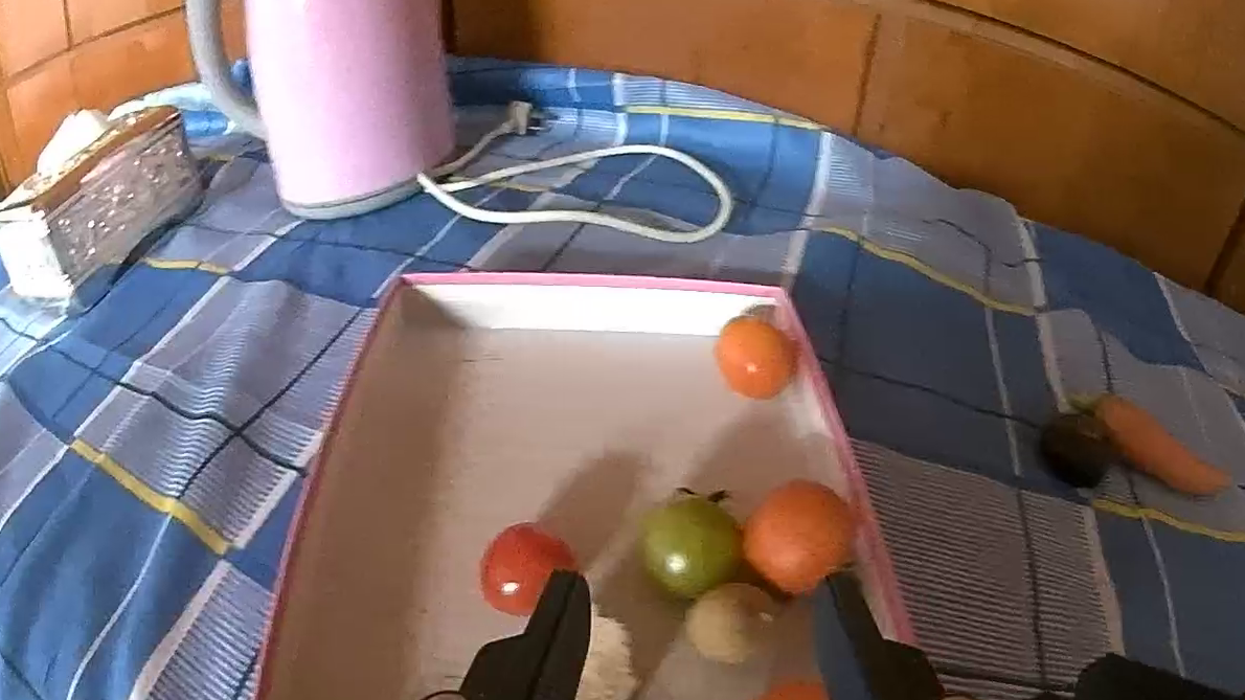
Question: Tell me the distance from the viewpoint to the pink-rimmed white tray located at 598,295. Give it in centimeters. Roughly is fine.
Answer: 29 cm or so.

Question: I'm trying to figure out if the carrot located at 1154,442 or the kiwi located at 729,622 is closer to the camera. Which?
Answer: The kiwi is closer to the camera.

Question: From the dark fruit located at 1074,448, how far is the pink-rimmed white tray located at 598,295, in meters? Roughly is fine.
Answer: approx 0.24 m

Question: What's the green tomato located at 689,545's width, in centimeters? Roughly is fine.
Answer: Just about 3 cm.

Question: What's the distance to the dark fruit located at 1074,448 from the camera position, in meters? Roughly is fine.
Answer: Close to 0.27 m.

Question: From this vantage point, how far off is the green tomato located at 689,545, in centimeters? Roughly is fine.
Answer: 19 cm from the camera.

